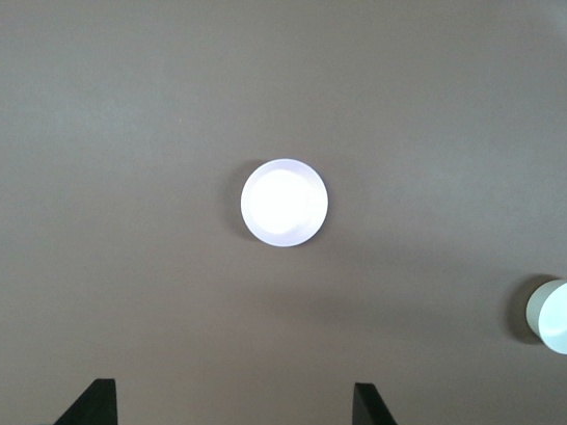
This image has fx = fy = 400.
Would the white bowl located at [562, 318] be right of centre in a horizontally flipped copy of this image? -> no
To retreat from the white bowl located at [562, 318], should a gripper at the image's centre head right or left in the picture? -> left
